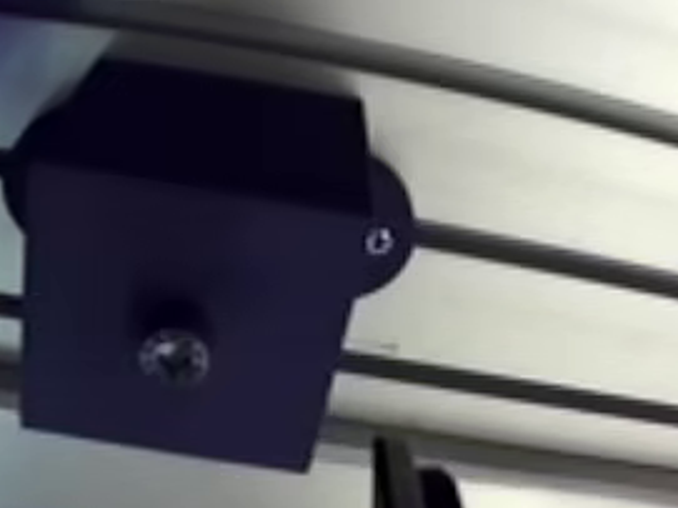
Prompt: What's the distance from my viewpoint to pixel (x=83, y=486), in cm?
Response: 31.7 centimetres

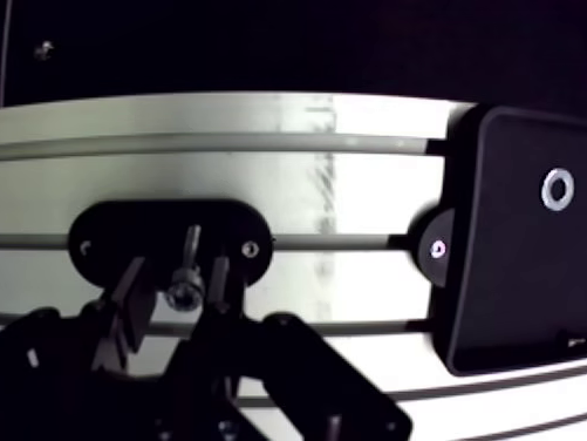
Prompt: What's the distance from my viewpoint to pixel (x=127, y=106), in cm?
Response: 20.2 centimetres

